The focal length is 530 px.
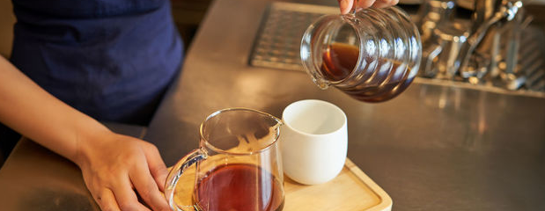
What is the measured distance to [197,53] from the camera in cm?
122

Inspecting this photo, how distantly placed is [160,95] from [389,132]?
520 millimetres

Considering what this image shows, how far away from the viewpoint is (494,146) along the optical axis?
3.16 feet

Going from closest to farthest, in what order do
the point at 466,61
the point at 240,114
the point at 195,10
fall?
the point at 240,114 → the point at 466,61 → the point at 195,10

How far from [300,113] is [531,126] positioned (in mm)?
500

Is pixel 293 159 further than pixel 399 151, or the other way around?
pixel 399 151

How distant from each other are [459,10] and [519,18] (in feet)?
0.88

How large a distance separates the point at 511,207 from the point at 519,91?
0.37 m

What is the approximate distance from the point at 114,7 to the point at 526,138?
2.72 feet

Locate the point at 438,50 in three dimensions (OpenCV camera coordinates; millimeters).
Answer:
(359, -119, 1137)

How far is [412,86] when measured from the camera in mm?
1127

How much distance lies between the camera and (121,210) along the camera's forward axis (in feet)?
2.44

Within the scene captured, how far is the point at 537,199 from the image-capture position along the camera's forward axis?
85cm

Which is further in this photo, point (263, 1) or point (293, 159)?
point (263, 1)

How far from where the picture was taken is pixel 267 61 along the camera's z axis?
1.19 metres

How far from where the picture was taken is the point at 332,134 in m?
0.74

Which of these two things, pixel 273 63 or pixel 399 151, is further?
pixel 273 63

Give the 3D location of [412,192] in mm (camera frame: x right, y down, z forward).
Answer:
(226, 141, 846)

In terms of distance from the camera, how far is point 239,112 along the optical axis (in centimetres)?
75

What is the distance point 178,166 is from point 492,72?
80 centimetres

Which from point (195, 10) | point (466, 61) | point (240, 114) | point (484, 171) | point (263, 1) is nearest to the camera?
point (240, 114)

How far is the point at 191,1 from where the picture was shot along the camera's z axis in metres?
2.24

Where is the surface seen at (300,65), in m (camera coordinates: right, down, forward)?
(0.06, -0.09, 1.19)
